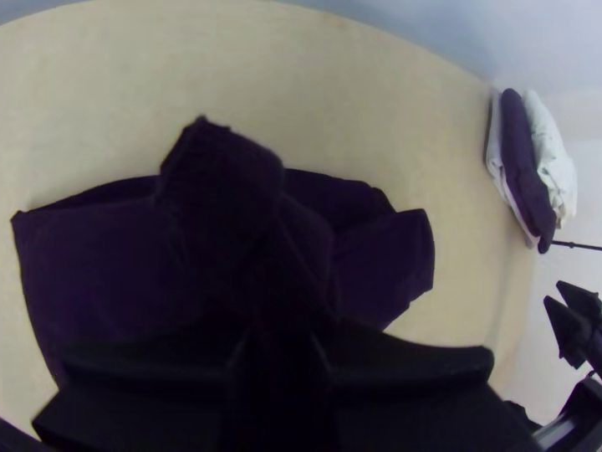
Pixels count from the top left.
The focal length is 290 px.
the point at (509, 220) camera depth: 457 millimeters.
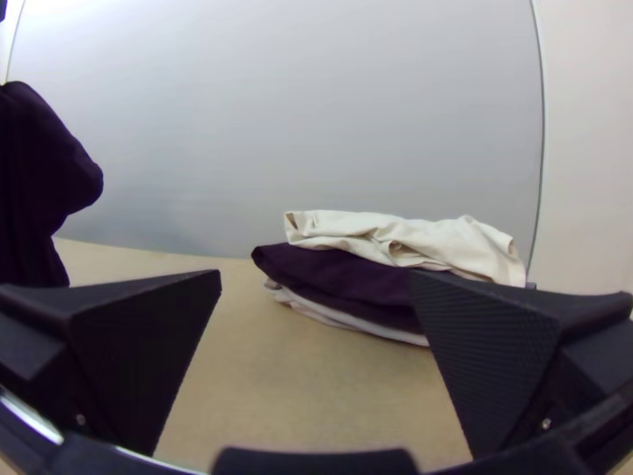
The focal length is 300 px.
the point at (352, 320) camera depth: 349 millimeters.
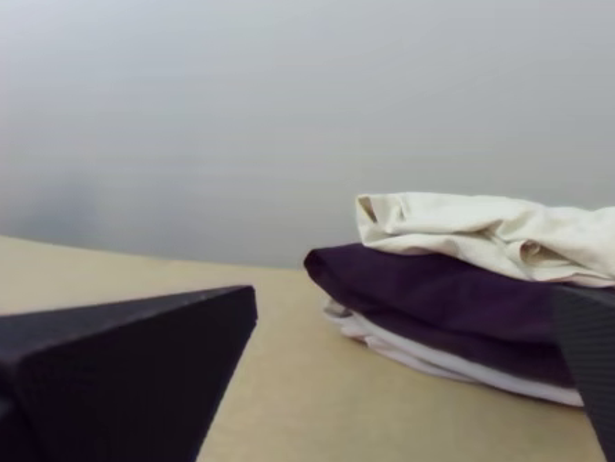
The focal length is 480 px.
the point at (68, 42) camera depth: 735 millimeters.
